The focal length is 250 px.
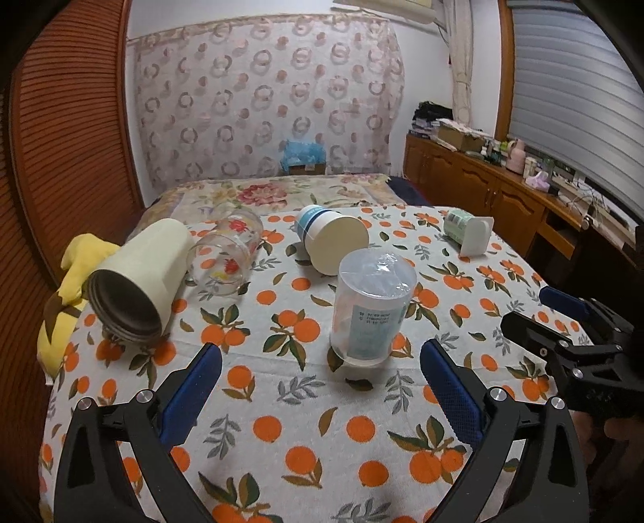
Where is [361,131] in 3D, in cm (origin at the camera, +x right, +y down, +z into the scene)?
(34.8, -124.9, 190.6)

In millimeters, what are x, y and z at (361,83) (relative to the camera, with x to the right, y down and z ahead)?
(336, -1611, 1629)

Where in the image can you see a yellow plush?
(76, 265)

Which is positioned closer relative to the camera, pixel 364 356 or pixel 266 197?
pixel 364 356

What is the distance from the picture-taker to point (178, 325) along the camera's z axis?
0.715 feet

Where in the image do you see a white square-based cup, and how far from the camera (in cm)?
(469, 233), 30.7 cm

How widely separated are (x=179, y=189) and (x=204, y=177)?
839mm

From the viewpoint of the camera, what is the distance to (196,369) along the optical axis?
8.5cm

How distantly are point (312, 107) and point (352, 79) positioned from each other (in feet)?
1.439

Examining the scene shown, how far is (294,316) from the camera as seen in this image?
237 millimetres

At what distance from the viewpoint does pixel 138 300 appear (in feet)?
0.714

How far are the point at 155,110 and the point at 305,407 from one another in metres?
2.354

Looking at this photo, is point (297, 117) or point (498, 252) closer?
point (498, 252)

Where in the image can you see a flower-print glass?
(226, 251)

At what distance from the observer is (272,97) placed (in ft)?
5.321

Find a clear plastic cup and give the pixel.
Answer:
[372, 307]

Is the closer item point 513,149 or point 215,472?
point 215,472

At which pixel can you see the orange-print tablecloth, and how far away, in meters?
(322, 422), 0.158 meters

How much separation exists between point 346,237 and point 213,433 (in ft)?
0.738

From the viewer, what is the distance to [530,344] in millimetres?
104

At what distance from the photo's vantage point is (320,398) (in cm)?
17.2

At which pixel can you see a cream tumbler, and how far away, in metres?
(141, 277), 0.163 metres

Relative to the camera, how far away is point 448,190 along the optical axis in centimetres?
162.6
